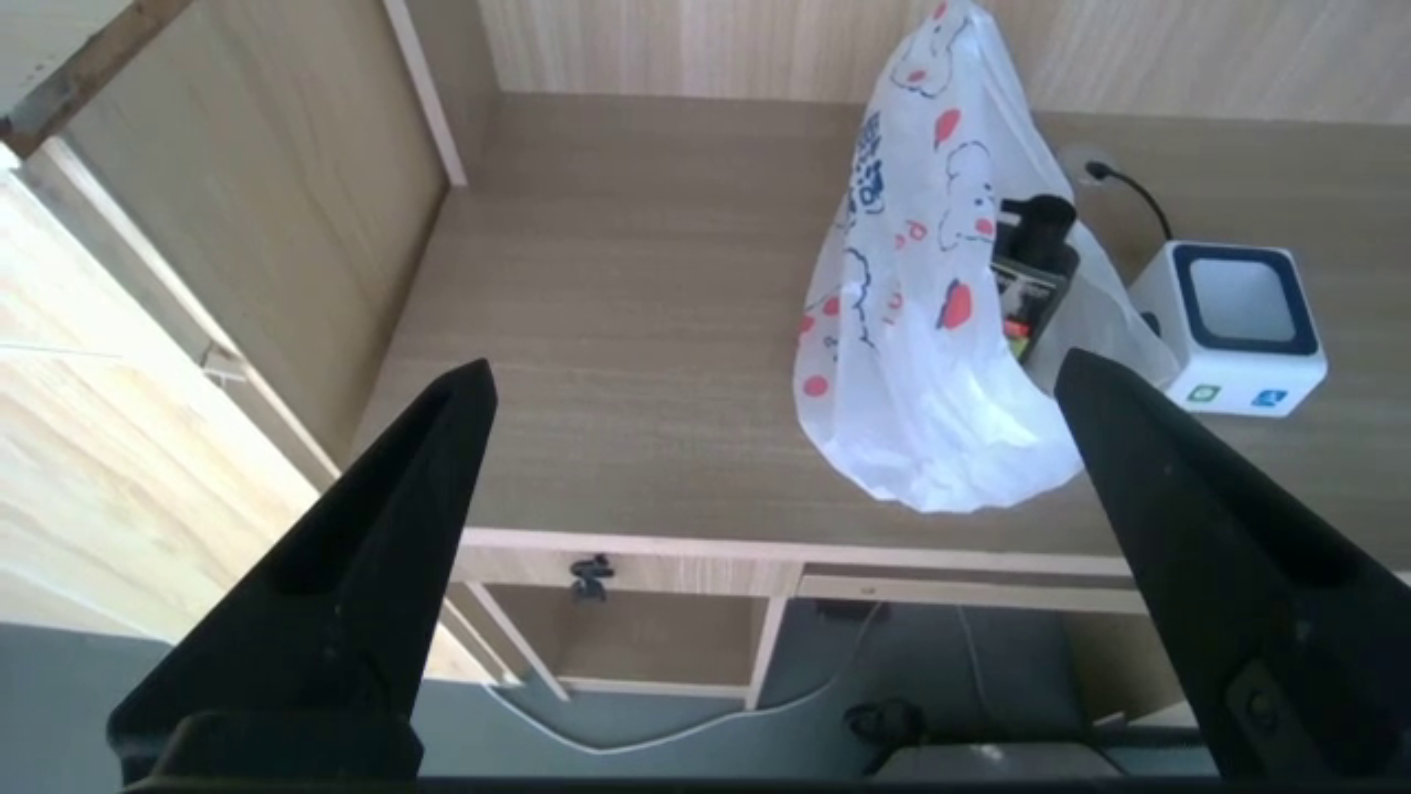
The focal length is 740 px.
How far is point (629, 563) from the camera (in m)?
0.536
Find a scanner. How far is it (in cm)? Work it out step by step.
Location: (1240, 327)
Edge pixels: (1200, 242), (1258, 416)
Span in the image = √((1258 − 1200)² + (416 − 242)²) = 183 px
Real span ≈ 13.1 cm
Depth = focal length × real span ÷ span in the image = 740 × 13.1 ÷ 183 = 53.0 cm
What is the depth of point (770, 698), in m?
1.082
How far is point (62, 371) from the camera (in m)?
0.428
